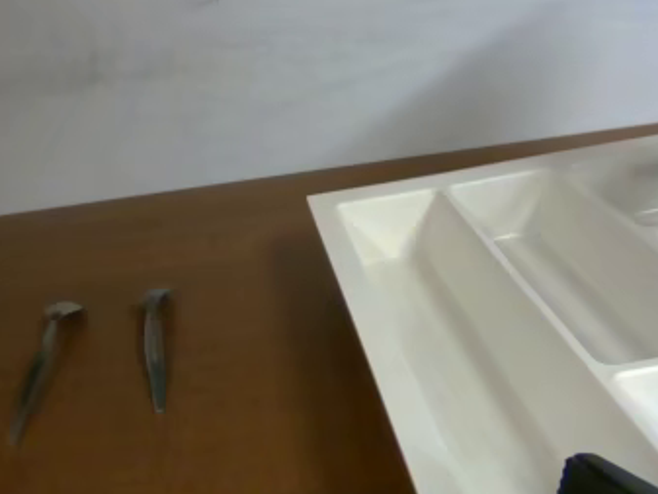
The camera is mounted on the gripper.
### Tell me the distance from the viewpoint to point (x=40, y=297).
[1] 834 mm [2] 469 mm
2

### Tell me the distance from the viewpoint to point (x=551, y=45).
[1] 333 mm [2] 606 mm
2

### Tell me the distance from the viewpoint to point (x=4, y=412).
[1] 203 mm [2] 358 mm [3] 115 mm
2

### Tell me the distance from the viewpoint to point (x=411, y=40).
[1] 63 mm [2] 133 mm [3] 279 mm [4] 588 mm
4

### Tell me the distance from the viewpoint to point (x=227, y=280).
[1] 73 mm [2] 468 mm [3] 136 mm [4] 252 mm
2

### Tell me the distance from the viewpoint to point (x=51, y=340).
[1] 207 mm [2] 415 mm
2

